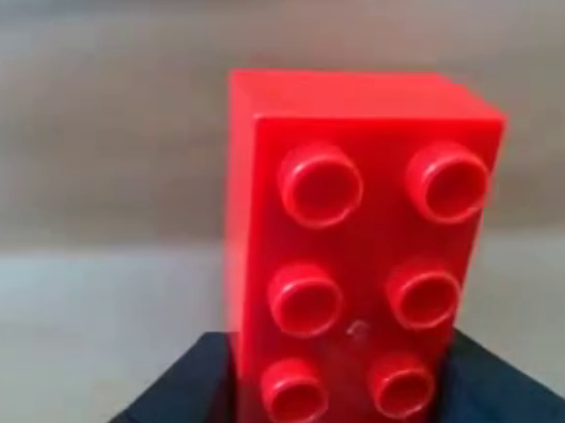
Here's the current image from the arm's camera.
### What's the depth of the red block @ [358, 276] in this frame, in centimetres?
8.2 centimetres.

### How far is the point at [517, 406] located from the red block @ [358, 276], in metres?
0.025 metres.

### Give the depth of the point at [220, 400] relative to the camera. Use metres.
0.082 metres.

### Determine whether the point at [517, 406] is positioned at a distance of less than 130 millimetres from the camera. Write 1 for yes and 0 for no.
1

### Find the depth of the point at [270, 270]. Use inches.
3.2 inches.

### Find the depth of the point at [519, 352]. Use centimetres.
12.2 centimetres.

